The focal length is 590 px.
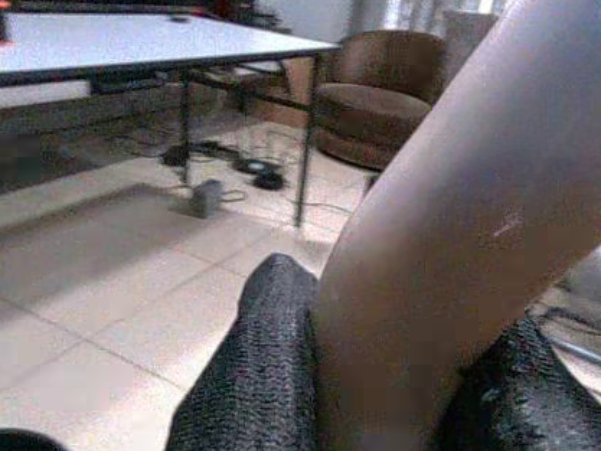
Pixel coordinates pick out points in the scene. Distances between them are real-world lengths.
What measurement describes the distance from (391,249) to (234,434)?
0.025m

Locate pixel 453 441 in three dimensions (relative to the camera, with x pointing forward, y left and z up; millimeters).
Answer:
(68, -18, -26)

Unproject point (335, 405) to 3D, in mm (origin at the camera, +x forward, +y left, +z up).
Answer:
(74, -5, -23)

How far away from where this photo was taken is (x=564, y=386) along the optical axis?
0.205 ft

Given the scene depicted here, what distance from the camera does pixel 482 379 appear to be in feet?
0.217

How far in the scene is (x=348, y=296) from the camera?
0.069 meters

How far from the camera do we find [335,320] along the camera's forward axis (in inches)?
2.77

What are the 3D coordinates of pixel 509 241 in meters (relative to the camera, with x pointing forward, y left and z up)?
(0.060, -0.022, -0.002)

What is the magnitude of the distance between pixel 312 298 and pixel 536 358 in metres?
0.029

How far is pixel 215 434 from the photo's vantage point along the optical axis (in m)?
0.056

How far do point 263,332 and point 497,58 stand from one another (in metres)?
0.041

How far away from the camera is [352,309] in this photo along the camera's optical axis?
68 millimetres

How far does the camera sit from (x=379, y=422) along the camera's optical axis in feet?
0.235

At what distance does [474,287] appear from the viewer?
2.42 inches

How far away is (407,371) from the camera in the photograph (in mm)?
67

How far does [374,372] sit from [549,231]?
2.6 cm

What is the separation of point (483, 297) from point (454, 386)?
13 mm
